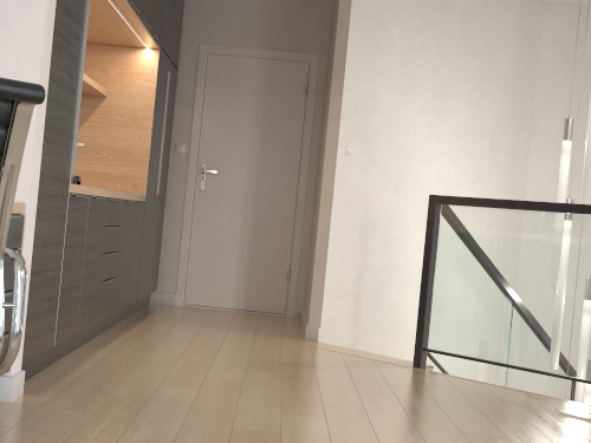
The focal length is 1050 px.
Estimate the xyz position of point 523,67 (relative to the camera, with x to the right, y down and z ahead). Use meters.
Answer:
(1.79, -1.21, 8.36)

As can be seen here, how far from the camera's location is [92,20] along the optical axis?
6324mm

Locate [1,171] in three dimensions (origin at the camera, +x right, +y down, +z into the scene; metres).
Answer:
(-0.57, -0.10, 2.00)

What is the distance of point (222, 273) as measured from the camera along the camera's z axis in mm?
8477

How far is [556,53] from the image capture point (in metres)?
8.51

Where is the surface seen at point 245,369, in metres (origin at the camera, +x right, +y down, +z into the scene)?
(-0.26, 0.75, 5.34)

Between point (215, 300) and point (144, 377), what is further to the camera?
point (215, 300)

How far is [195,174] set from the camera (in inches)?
334

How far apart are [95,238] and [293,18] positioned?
145 inches

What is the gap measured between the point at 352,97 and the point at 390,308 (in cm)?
152

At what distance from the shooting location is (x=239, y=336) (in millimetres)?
6770

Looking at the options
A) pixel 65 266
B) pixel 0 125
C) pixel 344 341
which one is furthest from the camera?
pixel 344 341

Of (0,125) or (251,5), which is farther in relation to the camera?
(251,5)

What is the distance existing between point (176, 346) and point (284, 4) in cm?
360

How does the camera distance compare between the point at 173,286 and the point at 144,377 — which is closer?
the point at 144,377

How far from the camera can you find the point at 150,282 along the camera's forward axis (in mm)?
7995

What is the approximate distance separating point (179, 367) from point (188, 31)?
4.03 m

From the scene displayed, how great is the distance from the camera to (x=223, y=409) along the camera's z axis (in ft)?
13.7

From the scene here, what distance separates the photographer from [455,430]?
4258 mm

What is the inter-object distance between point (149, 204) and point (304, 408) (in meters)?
3.38

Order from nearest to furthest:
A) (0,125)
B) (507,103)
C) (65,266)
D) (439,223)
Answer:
(0,125)
(65,266)
(439,223)
(507,103)

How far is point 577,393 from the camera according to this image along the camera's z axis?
270 inches

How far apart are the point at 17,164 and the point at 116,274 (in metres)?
4.29
